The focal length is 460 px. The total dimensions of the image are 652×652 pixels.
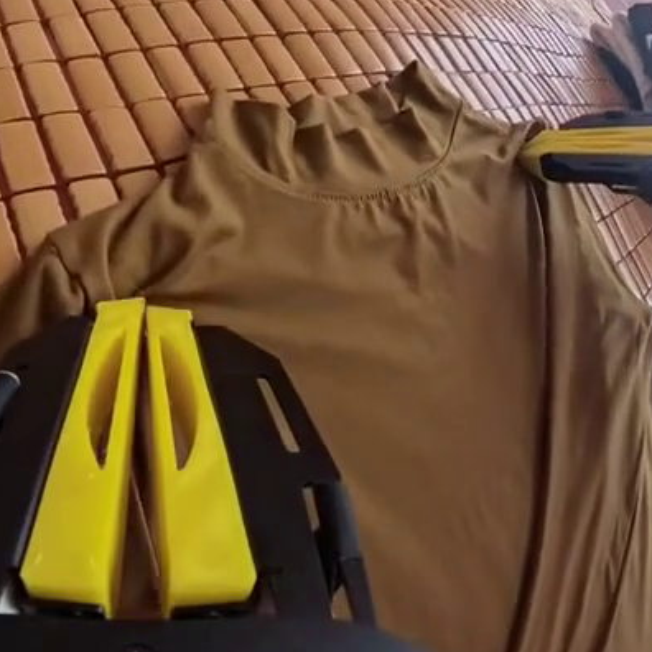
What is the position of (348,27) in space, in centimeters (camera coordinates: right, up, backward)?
(3.0, 20.5, -29.2)

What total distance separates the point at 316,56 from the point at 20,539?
11.53 inches

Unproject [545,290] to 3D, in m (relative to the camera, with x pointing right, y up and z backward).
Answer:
(0.148, 0.021, -0.303)

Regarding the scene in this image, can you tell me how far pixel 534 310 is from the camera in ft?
0.95

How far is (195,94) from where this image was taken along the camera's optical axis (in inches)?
8.27

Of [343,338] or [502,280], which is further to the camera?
[502,280]

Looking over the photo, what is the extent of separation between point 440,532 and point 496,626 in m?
0.07

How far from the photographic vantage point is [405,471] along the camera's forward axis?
0.20m

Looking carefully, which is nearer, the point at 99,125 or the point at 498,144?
the point at 99,125

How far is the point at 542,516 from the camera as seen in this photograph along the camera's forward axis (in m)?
0.24

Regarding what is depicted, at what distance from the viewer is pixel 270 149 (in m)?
0.21

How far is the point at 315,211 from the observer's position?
0.22 m

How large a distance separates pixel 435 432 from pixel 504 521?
6.7 cm

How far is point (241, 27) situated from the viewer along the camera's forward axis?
24.2 centimetres

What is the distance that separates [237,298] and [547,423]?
197 mm

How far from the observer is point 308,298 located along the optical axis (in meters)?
0.20

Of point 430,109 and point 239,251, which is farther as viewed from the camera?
point 430,109

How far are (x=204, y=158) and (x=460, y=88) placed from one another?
23.9 cm

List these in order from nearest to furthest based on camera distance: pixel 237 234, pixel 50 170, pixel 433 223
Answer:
pixel 50 170 → pixel 237 234 → pixel 433 223

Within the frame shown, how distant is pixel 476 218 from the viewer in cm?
28.6

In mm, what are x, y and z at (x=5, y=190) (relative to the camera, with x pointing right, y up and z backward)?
(-121, 54, -144)

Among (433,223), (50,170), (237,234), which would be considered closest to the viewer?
(50,170)

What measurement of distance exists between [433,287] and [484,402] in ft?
0.21
